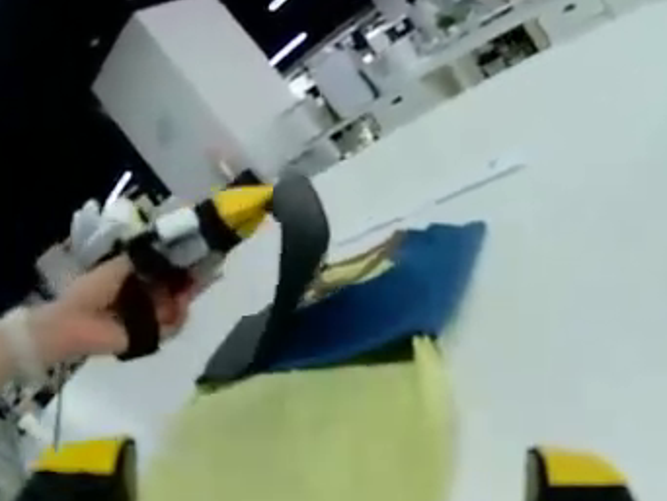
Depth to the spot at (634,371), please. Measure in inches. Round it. Its depth is about 6 inches.
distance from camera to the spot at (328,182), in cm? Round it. The depth is 108 centimeters.
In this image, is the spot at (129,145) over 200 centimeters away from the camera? Yes.
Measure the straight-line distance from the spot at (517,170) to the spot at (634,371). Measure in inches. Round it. 12 inches or so.
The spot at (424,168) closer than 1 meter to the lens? Yes.
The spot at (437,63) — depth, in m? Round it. Close to 2.26 meters.
